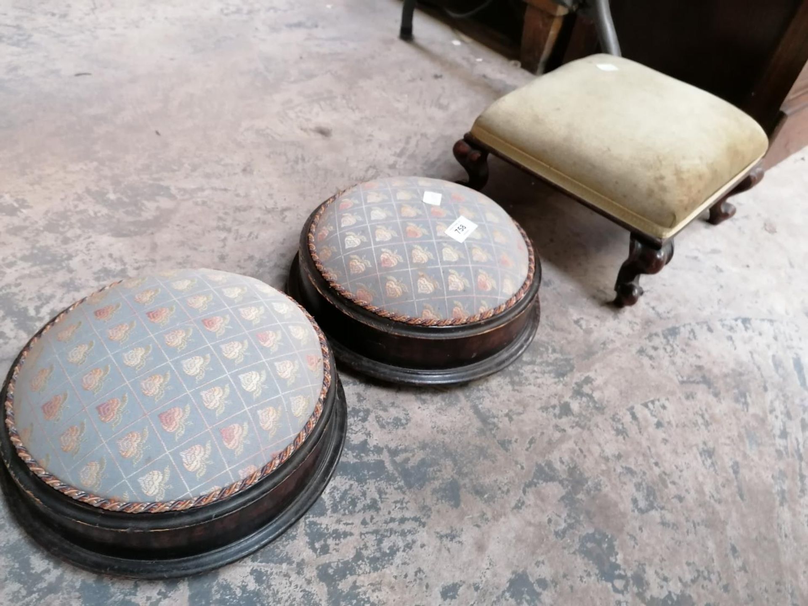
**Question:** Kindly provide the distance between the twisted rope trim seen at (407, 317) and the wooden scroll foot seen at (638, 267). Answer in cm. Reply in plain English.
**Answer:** As the crow flies, the twisted rope trim seen at (407, 317) to the wooden scroll foot seen at (638, 267) is 35.6 centimeters.

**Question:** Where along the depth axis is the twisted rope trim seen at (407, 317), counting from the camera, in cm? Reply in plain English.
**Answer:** The camera sees the twisted rope trim seen at (407, 317) at a depth of 94.7 centimeters.

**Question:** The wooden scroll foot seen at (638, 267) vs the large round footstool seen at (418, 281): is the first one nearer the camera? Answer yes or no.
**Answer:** No

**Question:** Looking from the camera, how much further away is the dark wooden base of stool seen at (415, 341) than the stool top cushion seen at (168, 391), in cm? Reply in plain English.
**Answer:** Subtracting the depth of the stool top cushion seen at (168, 391) from that of the dark wooden base of stool seen at (415, 341) gives 16.5 centimeters.

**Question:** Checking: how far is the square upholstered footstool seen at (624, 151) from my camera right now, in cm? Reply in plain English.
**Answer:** The square upholstered footstool seen at (624, 151) has a depth from the camera of 106.2 centimeters.

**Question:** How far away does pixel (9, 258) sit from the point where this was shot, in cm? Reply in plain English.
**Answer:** In this image, the depth of pixel (9, 258) is roughly 111.2 centimeters.

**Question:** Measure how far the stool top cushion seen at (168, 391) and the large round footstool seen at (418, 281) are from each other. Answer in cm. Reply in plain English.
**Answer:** In the real scene, the stool top cushion seen at (168, 391) and the large round footstool seen at (418, 281) are separated by 30.7 centimeters, point to point.

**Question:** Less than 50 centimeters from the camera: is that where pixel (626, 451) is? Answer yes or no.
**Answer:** No

